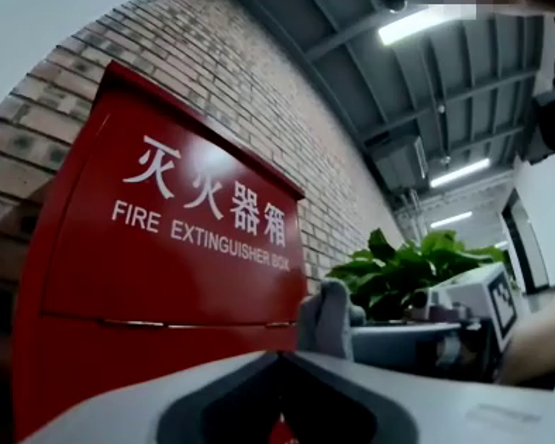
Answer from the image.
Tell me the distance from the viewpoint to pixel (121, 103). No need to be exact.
17 centimeters
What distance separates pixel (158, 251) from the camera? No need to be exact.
16 centimeters
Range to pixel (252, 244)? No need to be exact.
26 centimeters
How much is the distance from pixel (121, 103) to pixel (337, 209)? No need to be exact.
117 centimeters
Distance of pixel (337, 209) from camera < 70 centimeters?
no
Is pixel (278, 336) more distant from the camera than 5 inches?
yes
